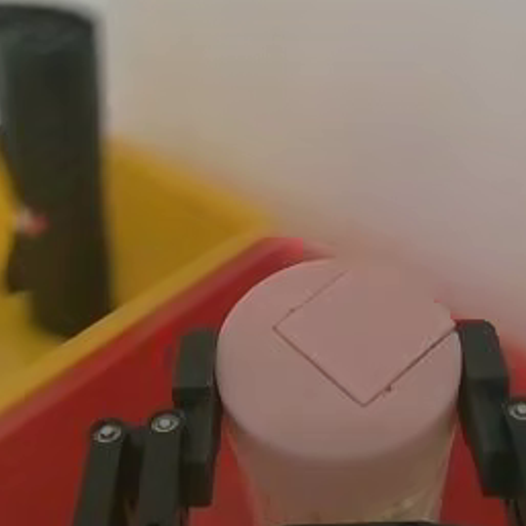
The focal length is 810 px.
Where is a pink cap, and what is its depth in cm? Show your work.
Position in the image: (336, 357)
Edges: (222, 394), (457, 386)
Size in the image = √((457 − 222)² + (394 − 386)²) = 235 px
Real size ≈ 4.6 cm
Distance from the camera = focal length × real size / size in the image = 810 × 4.6 / 235 = 15.9 cm
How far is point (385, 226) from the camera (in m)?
0.400
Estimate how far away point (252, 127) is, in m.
0.430
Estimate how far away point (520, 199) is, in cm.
34.3
